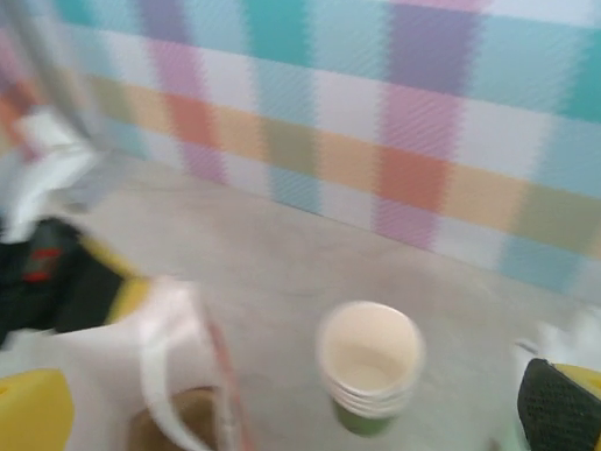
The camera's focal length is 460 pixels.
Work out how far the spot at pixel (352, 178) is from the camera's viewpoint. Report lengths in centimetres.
63.6 centimetres

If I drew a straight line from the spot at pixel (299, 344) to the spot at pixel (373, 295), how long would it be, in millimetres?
120 millimetres

